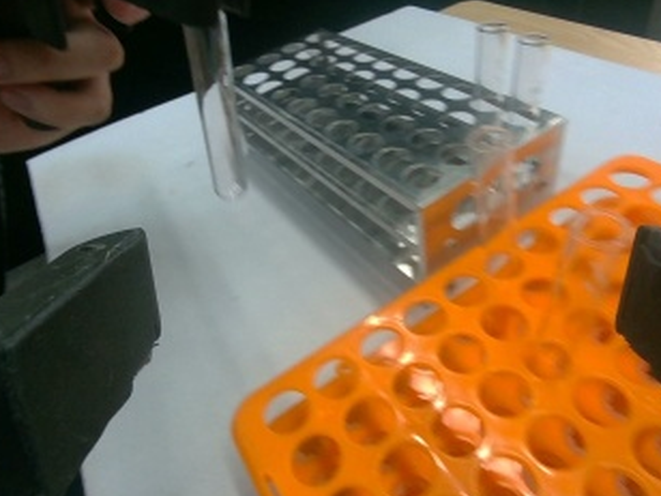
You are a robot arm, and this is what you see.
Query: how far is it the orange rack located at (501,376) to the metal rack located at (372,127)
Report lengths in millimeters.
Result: ~156 mm.
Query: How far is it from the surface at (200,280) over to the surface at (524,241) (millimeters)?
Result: ~204 mm.
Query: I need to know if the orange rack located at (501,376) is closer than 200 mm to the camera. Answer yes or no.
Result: Yes.
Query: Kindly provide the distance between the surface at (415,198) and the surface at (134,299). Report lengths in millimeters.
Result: ~157 mm.
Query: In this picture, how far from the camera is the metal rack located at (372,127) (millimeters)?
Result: ~265 mm.
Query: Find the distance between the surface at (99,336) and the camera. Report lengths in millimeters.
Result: ~70 mm.
